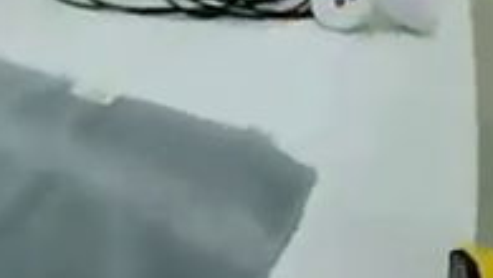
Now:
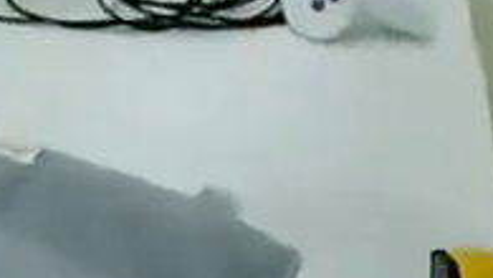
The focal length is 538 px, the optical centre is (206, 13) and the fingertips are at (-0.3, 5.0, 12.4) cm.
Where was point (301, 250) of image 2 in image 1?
[316, 170]
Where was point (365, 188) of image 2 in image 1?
[369, 136]
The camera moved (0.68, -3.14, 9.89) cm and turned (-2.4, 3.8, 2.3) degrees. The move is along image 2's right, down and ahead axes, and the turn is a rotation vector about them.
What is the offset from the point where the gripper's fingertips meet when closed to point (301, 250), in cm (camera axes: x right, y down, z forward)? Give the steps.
Match in image 1: (316, 170)
Lens distortion: too large to triangulate
Depth ≈ 24.8 cm
Right of the camera ≈ 4.7 cm
Down from the camera ≈ 11.9 cm
From the fingertips = (right, down, depth) - fingertips = (4.7, 11.9, 24.8) - (-0.3, 5.0, 12.4) = (5.0, 6.9, 12.4) cm
Is that point where the fingertips would close? no
